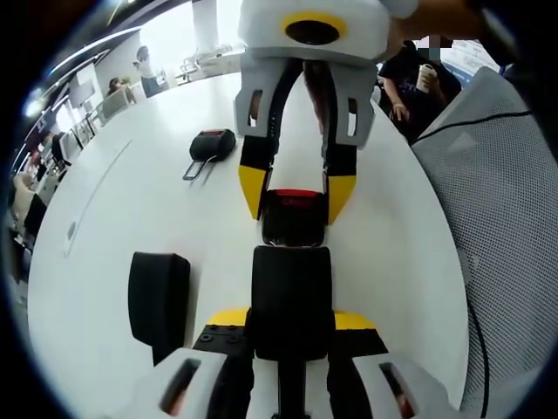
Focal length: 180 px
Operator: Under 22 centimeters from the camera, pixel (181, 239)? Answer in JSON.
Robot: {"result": true}
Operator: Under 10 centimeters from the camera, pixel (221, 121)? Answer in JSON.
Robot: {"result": false}
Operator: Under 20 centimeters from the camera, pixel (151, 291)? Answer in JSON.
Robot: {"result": true}
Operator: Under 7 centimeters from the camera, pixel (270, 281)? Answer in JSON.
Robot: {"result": false}
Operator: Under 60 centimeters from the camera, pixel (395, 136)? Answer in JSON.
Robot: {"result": true}
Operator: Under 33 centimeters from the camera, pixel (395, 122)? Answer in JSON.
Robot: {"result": false}
